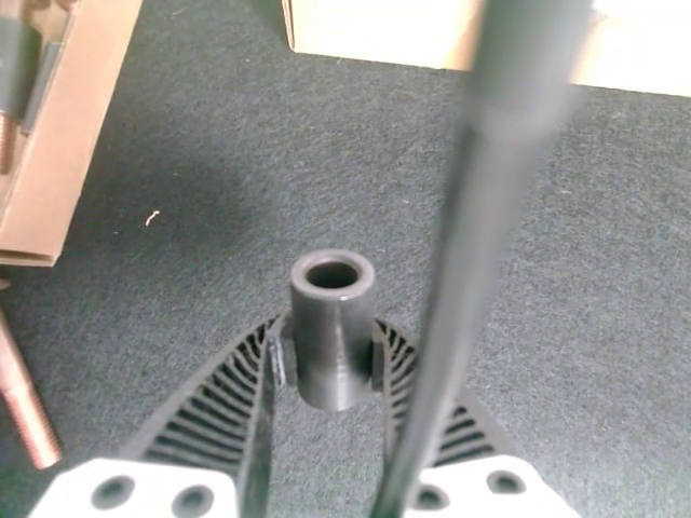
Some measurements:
How far is it from the dark grey sleeve near (332, 313) over to the point at (55, 340)?
a) 0.032 m b) 0.138 m c) 0.067 m d) 0.016 m
-> b) 0.138 m
Compute the depth of the copper bolt near (25, 404) in camera coordinates.
a) 0.049 m b) 0.093 m c) 0.176 m
-> c) 0.176 m
Does the point at (632, 463) or the dark grey sleeve near (332, 313) sit farther from the camera?
a) the dark grey sleeve near (332, 313) b) the point at (632, 463)
-> b) the point at (632, 463)
What distance is the point at (551, 408) from the camera at?
a) 0.081 m b) 0.311 m c) 0.127 m d) 0.199 m
-> d) 0.199 m
Is the point at (387, 363) less than 0.049 m away from where the picture was taken?
a) Yes b) No
-> b) No
